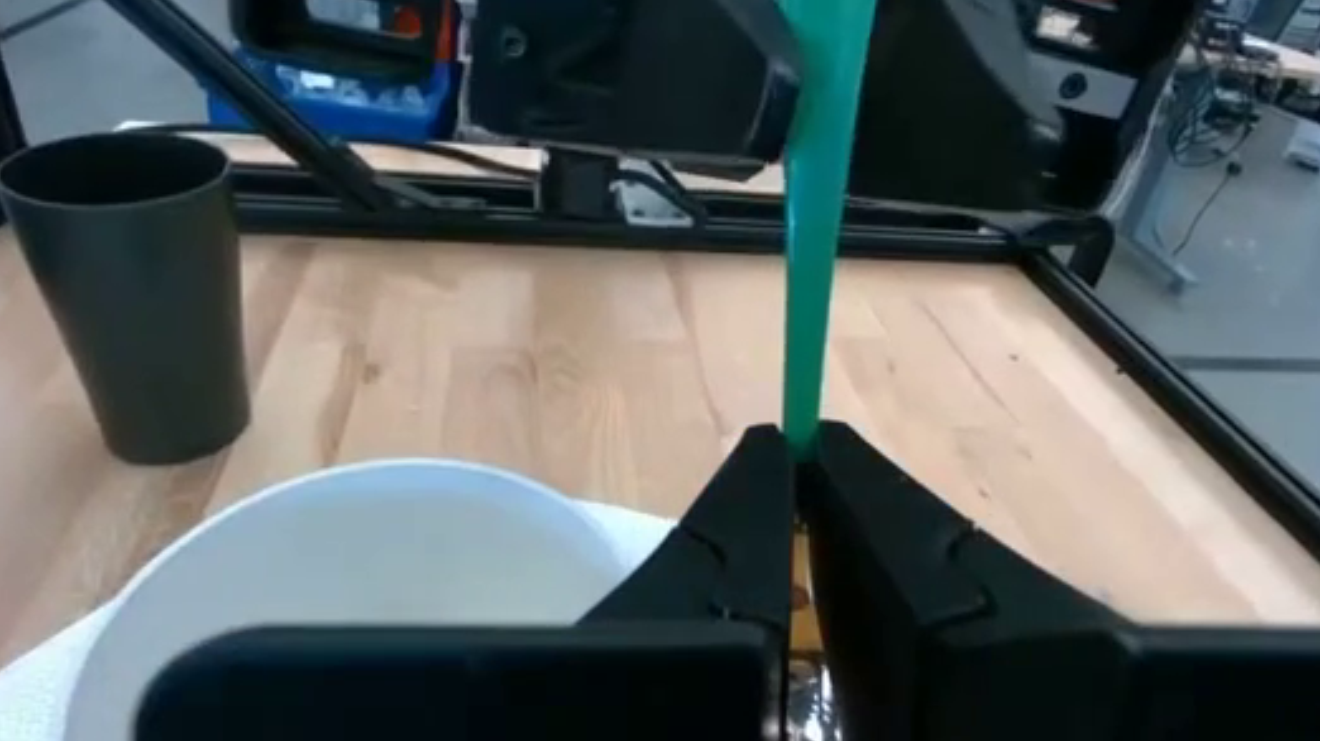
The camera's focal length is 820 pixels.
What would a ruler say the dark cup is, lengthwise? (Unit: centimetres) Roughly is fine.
14

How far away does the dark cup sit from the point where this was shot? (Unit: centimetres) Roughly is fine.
29

